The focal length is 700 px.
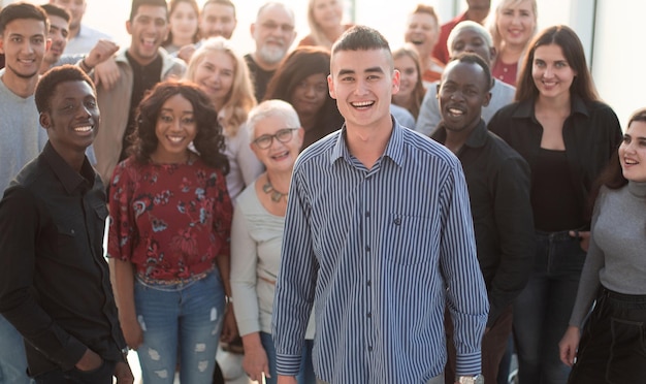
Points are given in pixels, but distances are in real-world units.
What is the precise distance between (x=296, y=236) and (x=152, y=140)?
3.37ft

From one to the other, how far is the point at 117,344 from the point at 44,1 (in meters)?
3.89

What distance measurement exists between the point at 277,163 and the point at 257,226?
268 mm

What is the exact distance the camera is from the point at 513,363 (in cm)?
371

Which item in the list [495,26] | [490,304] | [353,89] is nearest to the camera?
[353,89]

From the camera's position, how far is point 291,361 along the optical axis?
204 centimetres

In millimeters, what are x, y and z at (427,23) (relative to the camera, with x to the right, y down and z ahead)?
(682, -1098, 4531)

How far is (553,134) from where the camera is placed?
9.66ft

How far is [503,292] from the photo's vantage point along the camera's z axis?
8.41 feet

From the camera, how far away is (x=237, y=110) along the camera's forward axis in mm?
3418

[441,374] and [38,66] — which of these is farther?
[38,66]

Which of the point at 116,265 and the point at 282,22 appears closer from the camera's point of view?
the point at 116,265

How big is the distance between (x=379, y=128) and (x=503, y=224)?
84 cm

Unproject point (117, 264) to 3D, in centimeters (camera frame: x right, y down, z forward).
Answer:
(-80, 28, 269)

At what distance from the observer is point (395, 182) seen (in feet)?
6.22

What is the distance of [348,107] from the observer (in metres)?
1.88

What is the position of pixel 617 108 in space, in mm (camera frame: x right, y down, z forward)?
(1922, -542, 4543)

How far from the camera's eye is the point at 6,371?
2486 millimetres

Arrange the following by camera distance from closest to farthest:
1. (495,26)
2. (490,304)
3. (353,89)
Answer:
(353,89) < (490,304) < (495,26)

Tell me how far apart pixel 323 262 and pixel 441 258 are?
334 mm

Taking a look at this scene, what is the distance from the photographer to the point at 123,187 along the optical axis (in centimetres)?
268

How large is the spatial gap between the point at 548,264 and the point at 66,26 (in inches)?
106

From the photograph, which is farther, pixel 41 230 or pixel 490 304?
pixel 490 304
